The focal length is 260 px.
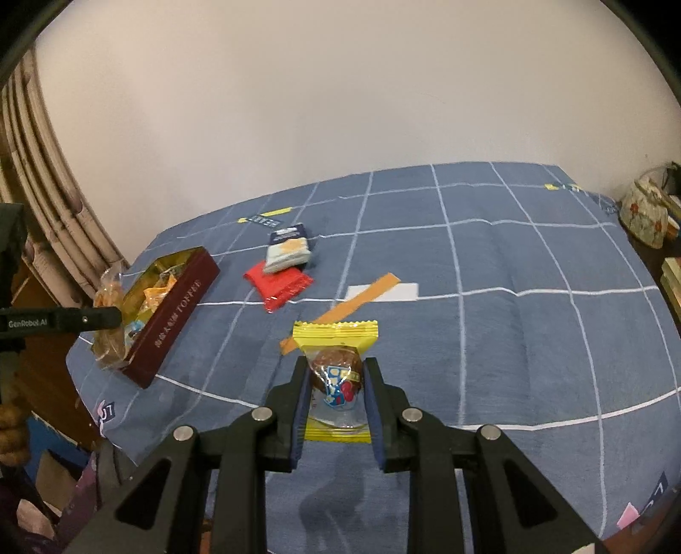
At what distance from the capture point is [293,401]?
0.09m

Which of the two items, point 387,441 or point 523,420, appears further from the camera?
point 523,420

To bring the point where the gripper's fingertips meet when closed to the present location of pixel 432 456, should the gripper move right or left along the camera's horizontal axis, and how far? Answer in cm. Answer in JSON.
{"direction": "right", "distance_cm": 2.5}

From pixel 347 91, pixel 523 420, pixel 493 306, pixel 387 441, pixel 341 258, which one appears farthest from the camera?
pixel 347 91

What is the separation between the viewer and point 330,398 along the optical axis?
0.350ft

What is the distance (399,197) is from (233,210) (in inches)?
17.23

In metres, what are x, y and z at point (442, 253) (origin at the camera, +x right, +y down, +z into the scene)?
(0.120, -0.046, 0.276)

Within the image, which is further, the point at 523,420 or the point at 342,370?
the point at 523,420

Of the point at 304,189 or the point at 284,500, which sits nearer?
the point at 284,500

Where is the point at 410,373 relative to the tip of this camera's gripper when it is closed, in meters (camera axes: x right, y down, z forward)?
(0.057, 0.025, 0.062)

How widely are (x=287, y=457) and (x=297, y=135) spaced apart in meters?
0.58

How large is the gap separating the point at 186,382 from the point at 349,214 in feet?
1.10

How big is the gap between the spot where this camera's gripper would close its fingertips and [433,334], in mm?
114

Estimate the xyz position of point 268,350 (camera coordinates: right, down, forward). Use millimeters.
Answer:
(-67, 56, 252)

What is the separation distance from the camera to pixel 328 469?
15.5 centimetres

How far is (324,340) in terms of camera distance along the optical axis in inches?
4.79

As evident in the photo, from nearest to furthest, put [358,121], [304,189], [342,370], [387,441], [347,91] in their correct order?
[387,441], [342,370], [347,91], [358,121], [304,189]

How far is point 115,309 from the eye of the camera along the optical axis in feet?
0.54

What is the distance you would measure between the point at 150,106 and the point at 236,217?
1.530 feet

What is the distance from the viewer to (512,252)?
0.24m

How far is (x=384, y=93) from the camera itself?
38.8 centimetres

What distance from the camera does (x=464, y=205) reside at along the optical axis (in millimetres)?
334

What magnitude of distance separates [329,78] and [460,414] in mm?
565

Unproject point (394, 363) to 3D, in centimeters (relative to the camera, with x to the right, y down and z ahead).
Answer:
(4.7, 5.6, 20.2)

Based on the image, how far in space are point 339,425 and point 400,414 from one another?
0.119 feet

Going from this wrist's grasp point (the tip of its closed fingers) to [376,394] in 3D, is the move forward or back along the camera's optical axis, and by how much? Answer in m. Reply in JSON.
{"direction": "back", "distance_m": 0.040}

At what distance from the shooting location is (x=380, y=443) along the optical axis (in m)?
0.07
